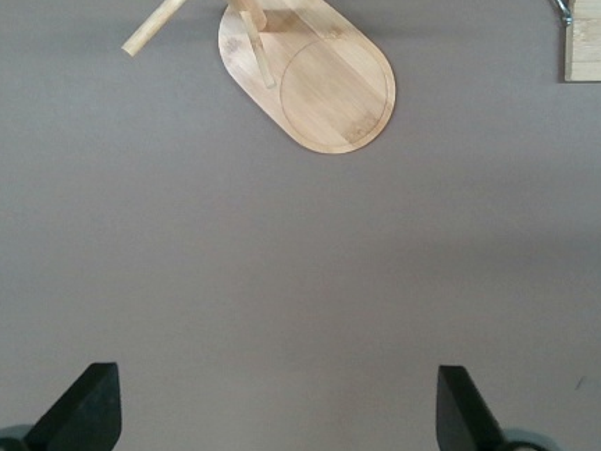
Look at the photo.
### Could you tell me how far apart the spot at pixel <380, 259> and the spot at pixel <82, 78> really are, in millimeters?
402 mm

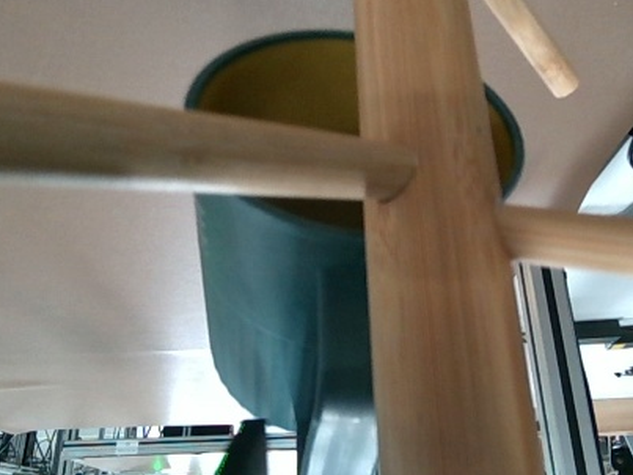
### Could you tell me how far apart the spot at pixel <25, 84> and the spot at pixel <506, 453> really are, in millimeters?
443 mm

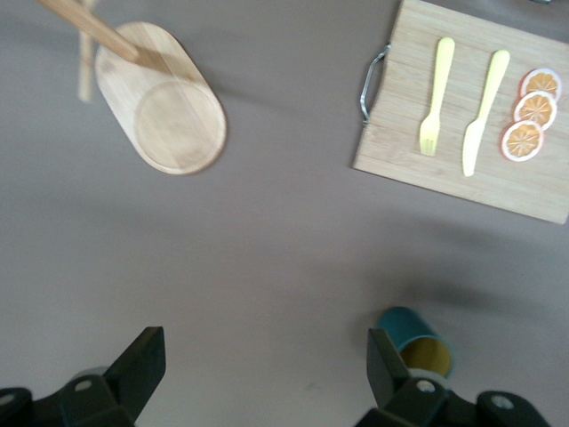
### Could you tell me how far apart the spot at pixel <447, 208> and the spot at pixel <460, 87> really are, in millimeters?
173 mm

